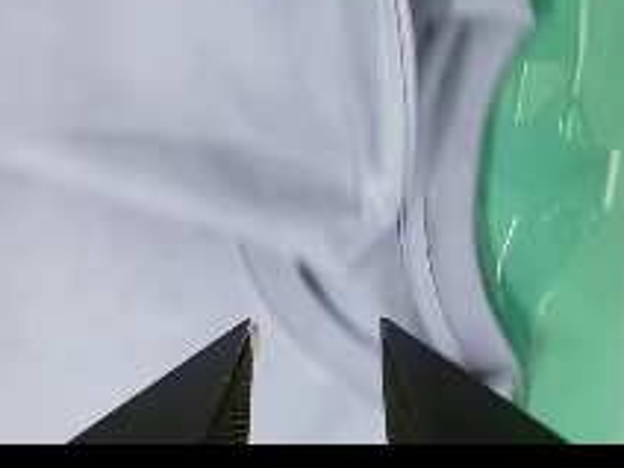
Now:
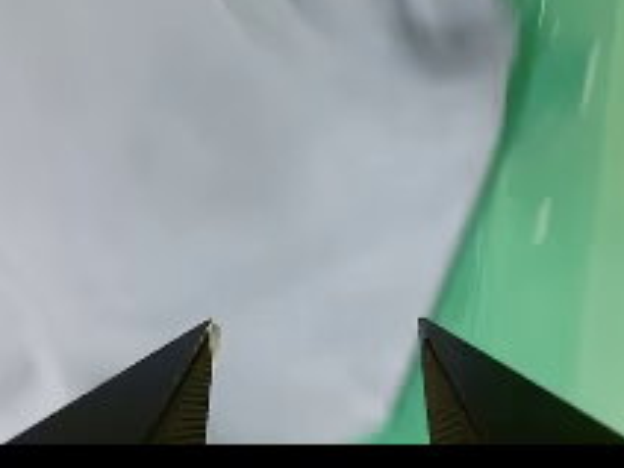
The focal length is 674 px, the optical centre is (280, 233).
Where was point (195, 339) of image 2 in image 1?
on the gripper
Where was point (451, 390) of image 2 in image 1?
on the gripper
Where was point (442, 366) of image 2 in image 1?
on the gripper
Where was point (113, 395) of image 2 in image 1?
on the gripper
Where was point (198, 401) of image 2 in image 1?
on the gripper
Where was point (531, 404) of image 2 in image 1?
on the gripper
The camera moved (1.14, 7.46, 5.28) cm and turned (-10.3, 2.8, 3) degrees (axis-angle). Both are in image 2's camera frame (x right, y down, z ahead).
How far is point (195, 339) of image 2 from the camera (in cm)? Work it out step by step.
Same point in image 1: it moves with the camera, so can't triangulate
Depth ≈ 15.2 cm
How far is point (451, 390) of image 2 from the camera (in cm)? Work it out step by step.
Same point in image 1: it moves with the camera, so can't triangulate
Depth ≈ 14.4 cm
